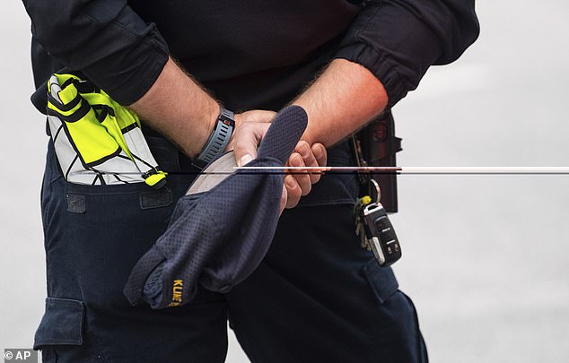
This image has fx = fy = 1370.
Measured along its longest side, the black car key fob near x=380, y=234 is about 0.08 meters.
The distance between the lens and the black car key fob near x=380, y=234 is 1.60 meters.
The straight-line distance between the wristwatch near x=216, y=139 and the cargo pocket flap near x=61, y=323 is 0.27 meters.
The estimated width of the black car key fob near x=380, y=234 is 0.03 meters.
